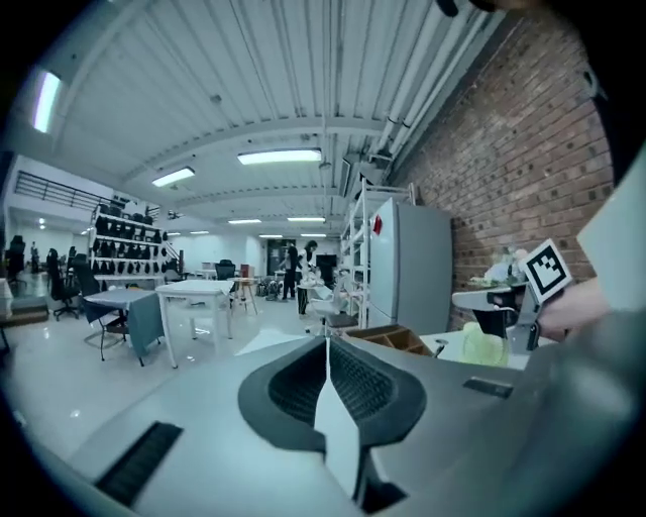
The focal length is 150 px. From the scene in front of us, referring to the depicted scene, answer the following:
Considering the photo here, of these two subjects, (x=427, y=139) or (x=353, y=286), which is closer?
(x=427, y=139)

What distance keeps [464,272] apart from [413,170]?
1.391 metres

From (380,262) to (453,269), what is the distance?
2.138 ft

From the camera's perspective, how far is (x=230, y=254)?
4059mm

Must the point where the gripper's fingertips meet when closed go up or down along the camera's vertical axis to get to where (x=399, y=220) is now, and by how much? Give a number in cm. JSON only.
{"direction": "up", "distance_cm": 34.3}

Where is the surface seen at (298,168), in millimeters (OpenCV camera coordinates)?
(-536, -1787, 2646)

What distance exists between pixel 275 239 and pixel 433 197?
412.9 centimetres

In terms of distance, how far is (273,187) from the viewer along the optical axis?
10.996 ft

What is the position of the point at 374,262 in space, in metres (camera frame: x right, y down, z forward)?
(0.446, 0.010, 1.361)

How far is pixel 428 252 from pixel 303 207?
374.9cm

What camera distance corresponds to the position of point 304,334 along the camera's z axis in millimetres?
2108

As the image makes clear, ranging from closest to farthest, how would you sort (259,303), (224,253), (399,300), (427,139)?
(399,300)
(427,139)
(259,303)
(224,253)

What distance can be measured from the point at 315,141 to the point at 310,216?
2.426 meters

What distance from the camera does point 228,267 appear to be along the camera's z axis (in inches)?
129.78

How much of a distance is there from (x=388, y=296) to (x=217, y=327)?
4.783 feet

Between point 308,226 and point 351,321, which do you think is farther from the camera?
point 308,226

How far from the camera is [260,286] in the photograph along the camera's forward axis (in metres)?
4.288

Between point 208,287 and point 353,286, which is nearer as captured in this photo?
point 208,287

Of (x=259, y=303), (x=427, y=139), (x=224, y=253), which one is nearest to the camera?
(x=427, y=139)

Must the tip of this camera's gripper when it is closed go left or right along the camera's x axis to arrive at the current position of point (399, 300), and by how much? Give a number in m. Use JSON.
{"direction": "right", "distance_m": 0.507}

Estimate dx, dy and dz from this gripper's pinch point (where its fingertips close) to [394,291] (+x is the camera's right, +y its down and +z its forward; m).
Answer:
(0.464, 0.158, 0.892)

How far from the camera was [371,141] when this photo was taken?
190.6cm

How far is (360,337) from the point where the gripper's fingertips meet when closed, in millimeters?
316

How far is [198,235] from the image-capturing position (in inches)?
154.67

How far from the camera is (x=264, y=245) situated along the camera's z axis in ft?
14.687

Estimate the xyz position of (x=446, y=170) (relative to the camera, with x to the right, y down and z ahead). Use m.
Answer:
(1.084, -0.820, 1.044)

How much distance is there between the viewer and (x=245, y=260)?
409.2cm
